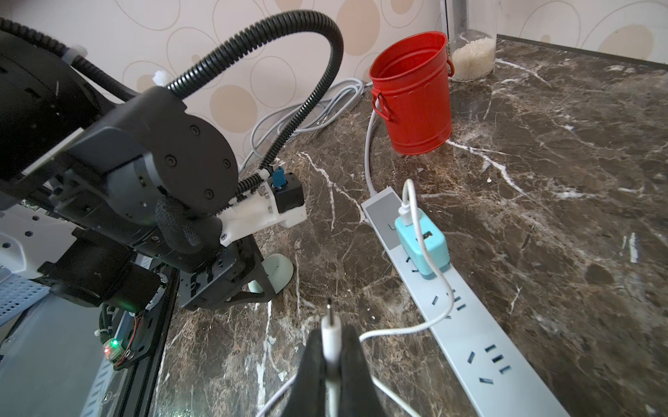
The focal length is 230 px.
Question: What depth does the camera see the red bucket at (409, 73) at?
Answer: 265 mm

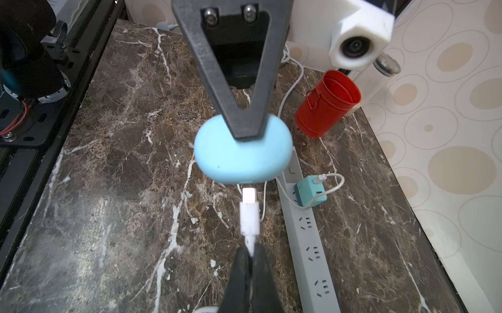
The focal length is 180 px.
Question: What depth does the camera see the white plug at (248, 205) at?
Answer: 98 mm

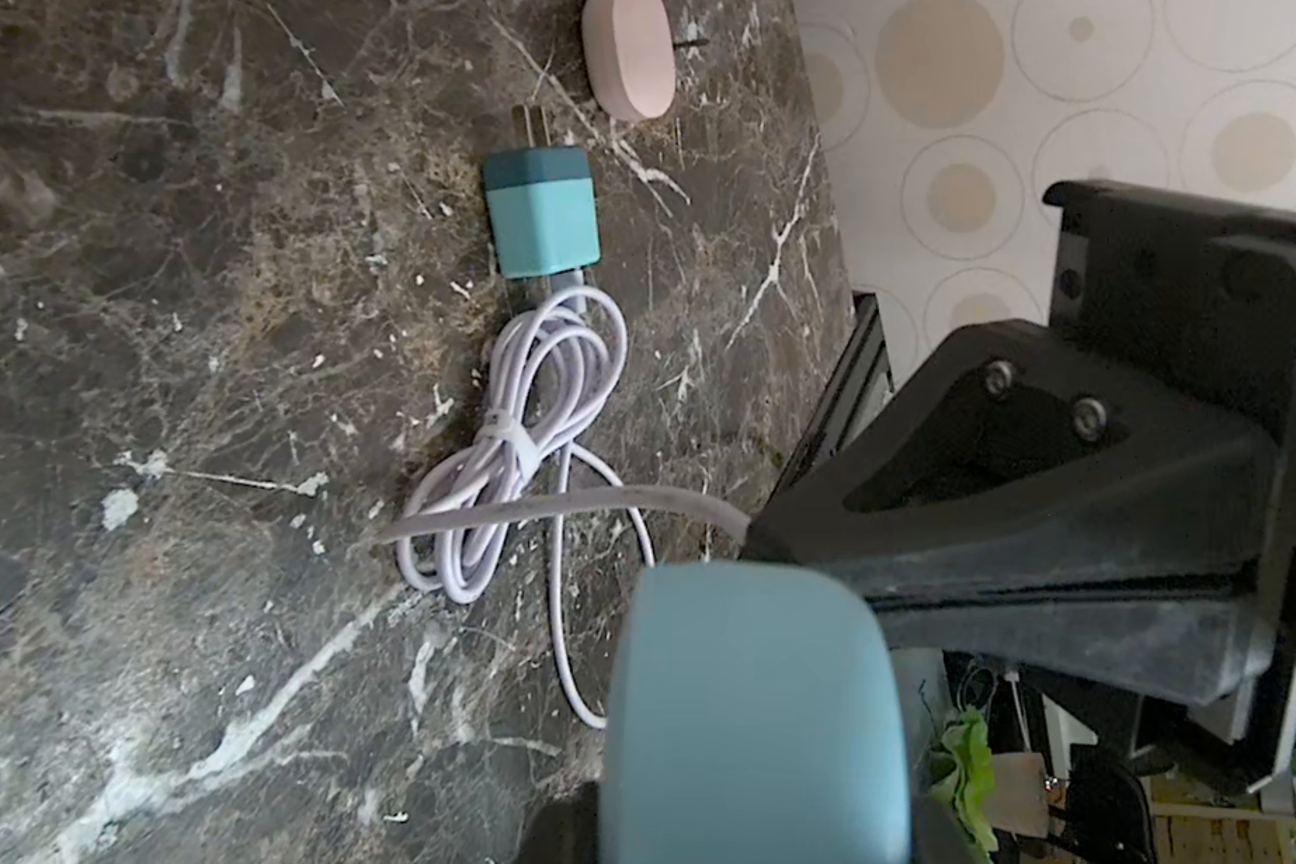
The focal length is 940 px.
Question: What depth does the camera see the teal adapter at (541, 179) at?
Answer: 351 mm

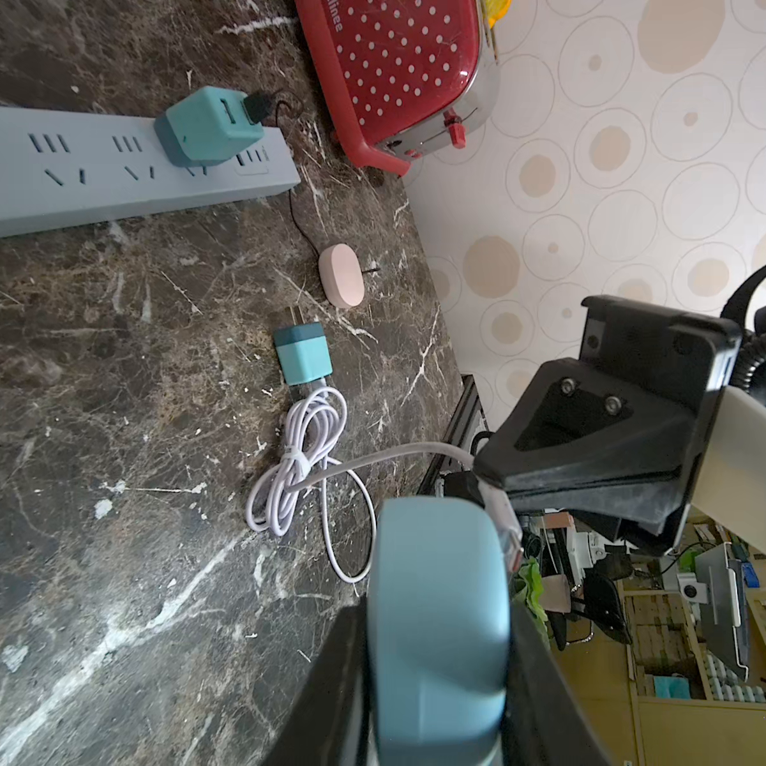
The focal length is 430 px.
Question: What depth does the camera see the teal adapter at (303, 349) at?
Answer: 353 mm

